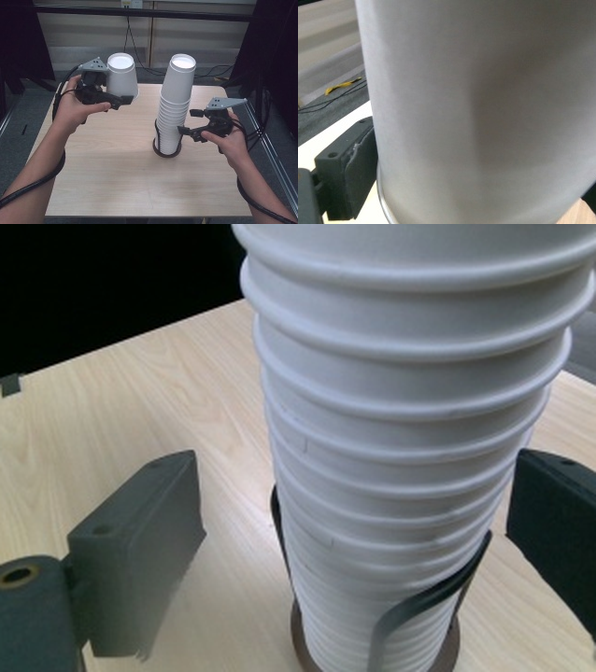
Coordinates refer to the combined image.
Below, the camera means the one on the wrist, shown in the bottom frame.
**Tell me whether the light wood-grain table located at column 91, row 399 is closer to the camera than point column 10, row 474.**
nope

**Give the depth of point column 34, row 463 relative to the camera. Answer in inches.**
Looks like 16.2 in.

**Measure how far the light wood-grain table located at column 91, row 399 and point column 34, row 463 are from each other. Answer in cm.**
9.8 cm

